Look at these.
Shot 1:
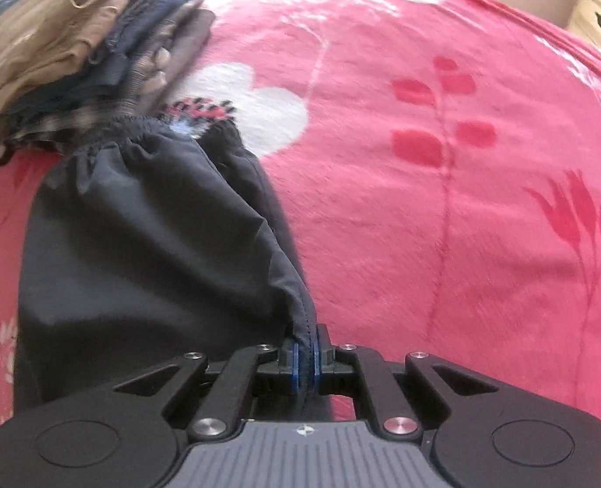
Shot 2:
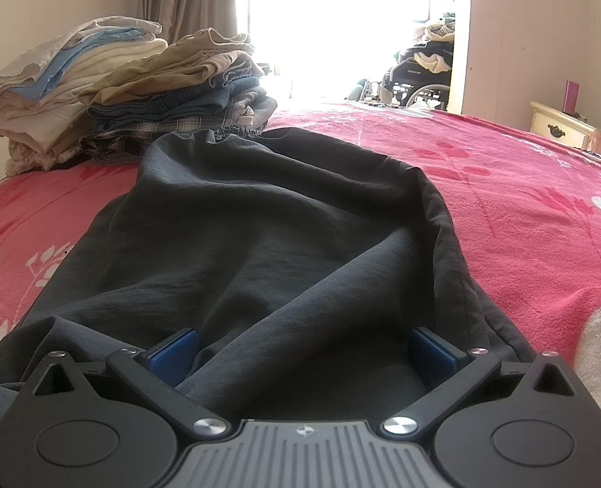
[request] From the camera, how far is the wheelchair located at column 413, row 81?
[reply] ~2.088 meters
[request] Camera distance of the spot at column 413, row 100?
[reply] ~2.171 meters
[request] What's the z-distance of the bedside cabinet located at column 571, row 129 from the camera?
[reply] ~1.034 meters
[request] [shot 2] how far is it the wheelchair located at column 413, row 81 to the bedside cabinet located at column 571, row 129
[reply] ~1.298 meters
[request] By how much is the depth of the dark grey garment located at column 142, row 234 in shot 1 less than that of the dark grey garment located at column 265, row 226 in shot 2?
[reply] 0.027 meters
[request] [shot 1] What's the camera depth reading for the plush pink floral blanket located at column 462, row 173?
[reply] ~0.252 meters
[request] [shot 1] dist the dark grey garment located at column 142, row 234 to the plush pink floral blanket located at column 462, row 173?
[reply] ~0.242 meters
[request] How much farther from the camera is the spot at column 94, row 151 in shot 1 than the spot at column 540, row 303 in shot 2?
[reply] 0.039 meters
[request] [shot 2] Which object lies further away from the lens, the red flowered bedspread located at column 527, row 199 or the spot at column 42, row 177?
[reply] the spot at column 42, row 177
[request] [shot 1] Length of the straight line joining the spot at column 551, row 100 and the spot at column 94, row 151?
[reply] ~0.487 meters
